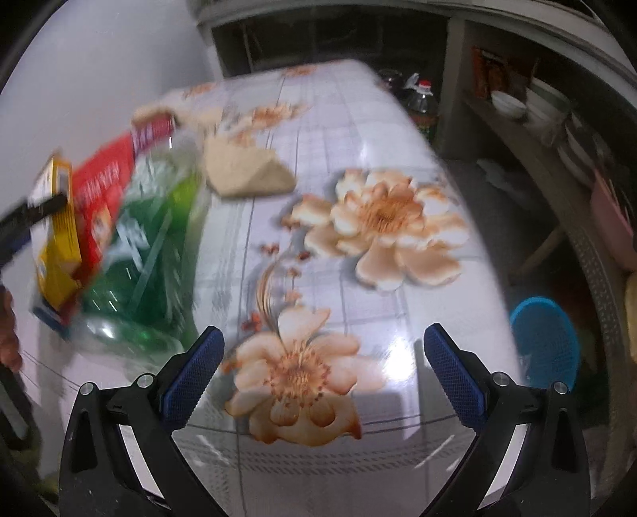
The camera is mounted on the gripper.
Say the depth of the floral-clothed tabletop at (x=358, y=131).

21.7 cm

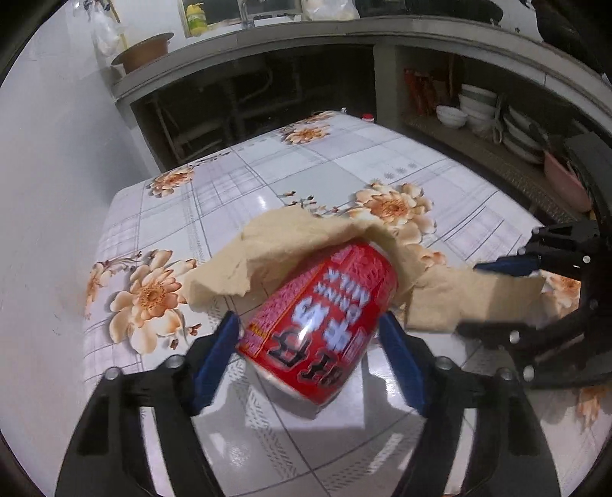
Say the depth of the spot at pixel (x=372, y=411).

12.0 cm

